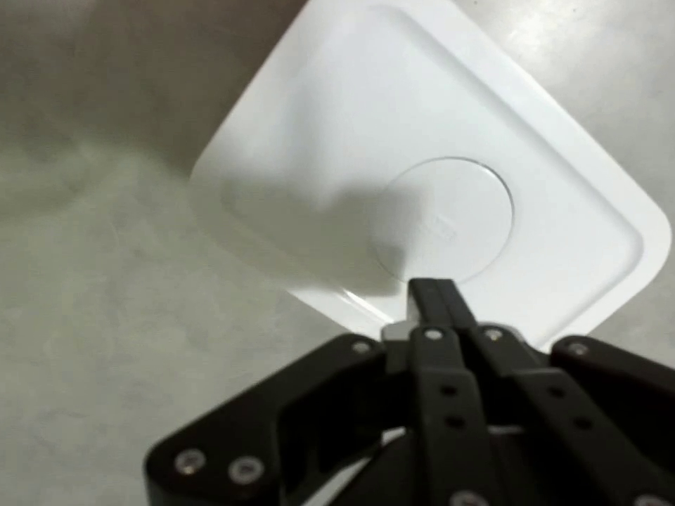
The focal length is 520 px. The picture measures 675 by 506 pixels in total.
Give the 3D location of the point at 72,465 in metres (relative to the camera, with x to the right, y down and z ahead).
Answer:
(-0.236, 0.189, 0.461)

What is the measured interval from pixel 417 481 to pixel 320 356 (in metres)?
0.04

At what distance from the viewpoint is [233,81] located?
0.30 m

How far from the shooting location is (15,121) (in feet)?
1.01

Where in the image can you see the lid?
(344, 120)

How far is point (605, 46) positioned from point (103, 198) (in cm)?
32.4

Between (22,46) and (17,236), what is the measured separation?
124 mm

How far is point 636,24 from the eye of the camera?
301mm

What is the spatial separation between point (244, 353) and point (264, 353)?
0.61 inches

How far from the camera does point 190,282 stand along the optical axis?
37.2 cm

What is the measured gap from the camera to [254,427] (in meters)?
0.09

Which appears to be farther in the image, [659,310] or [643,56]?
[659,310]

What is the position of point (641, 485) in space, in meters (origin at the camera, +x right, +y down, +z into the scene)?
(0.043, 0.033, 0.072)

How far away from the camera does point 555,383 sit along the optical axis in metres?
0.10

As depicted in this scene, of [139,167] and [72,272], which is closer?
[139,167]

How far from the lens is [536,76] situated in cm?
31.4

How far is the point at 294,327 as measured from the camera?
397 mm

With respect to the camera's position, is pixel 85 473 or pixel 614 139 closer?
pixel 614 139
